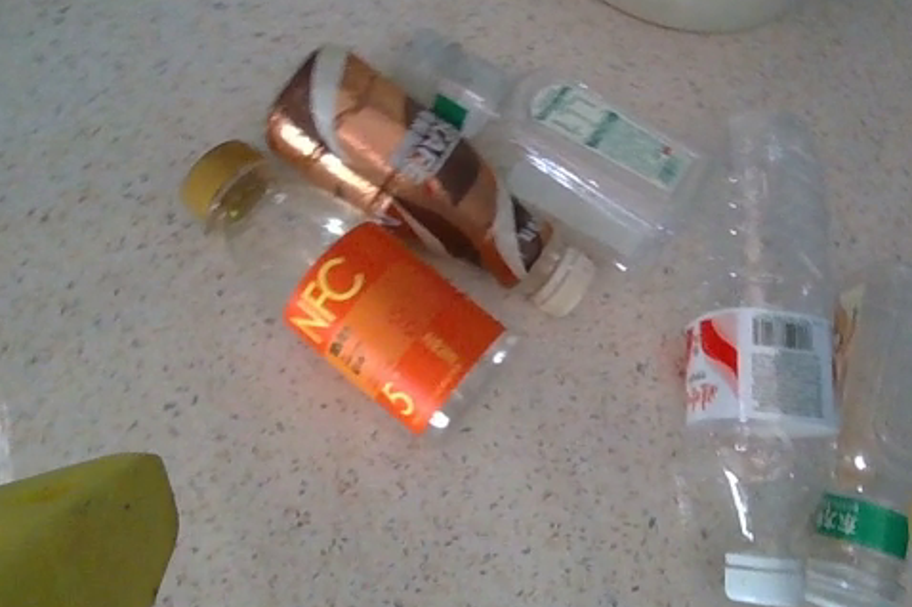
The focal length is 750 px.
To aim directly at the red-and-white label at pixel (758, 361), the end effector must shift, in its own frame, down.
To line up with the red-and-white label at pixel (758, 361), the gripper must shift right.
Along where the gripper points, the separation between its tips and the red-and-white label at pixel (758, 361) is 0.19 m.
